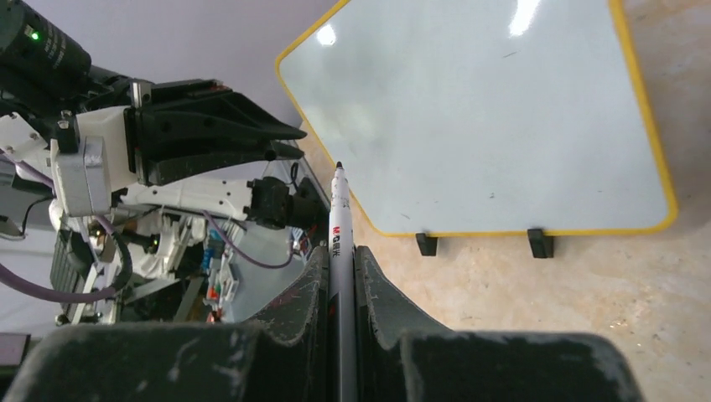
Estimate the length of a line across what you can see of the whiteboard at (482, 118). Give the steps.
Real size: about 35.7 cm
Endpoints: (303, 118), (651, 118)
Apparent size = 651 - 303 = 348 px
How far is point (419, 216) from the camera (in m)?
0.450
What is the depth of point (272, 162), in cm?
96.3
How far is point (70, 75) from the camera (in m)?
0.265
